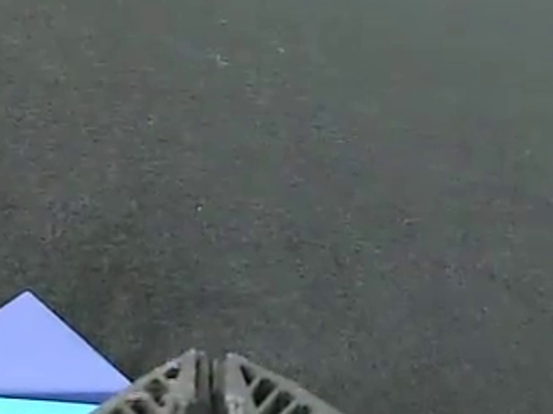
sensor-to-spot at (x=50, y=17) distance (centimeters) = 31.4
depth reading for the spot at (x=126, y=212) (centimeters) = 25.2
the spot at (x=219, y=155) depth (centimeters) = 27.2
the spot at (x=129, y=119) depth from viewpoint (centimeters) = 28.0
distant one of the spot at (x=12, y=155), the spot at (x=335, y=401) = spot at (x=12, y=155)
